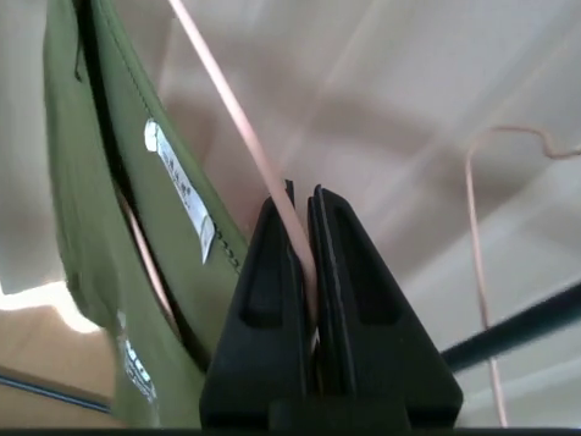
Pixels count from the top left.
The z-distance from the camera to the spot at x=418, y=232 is 575 mm.
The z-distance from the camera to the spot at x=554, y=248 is 581 mm.
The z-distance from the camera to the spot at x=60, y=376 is 869 mm.
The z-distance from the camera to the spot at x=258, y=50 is 381 mm.
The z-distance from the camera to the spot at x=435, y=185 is 501 mm.
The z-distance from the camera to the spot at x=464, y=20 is 341 mm.
